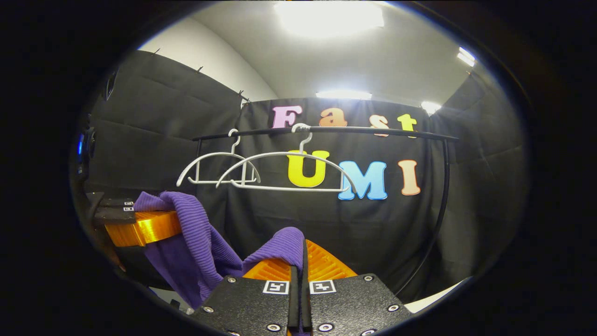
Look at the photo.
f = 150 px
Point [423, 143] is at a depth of 92.2 cm.
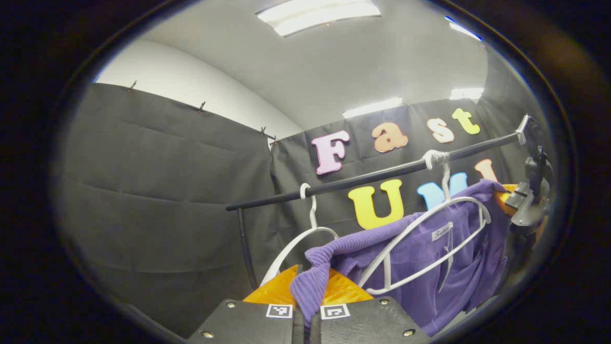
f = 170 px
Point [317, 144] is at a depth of 121.6 cm.
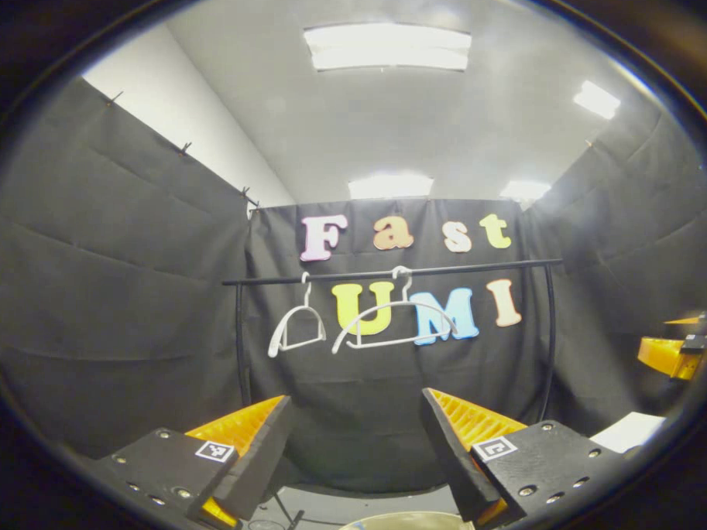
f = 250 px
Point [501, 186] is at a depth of 296.7 cm.
